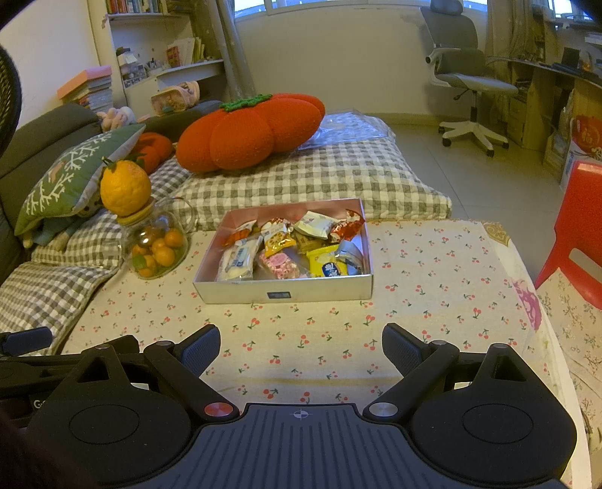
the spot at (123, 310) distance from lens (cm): 43.3
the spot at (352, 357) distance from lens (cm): 31.5
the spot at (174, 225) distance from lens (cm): 50.5
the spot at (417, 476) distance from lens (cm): 3.6
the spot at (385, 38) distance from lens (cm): 159.3
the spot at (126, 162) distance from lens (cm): 39.9
